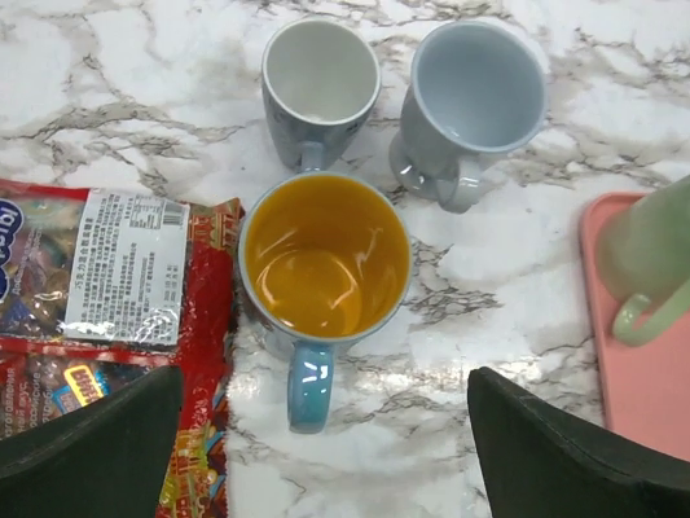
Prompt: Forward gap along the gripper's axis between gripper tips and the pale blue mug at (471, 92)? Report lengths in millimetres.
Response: 245mm

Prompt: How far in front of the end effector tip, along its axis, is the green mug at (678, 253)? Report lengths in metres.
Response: 0.158m

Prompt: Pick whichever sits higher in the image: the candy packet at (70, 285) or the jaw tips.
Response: the candy packet at (70, 285)

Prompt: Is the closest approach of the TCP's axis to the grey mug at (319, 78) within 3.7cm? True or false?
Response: true

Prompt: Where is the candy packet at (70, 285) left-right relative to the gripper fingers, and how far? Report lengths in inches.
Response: 5.8in to the left

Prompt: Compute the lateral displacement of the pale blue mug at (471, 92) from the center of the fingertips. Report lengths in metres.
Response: 0.090m to the right

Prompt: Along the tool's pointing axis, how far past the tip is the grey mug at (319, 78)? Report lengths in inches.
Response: 8.7in

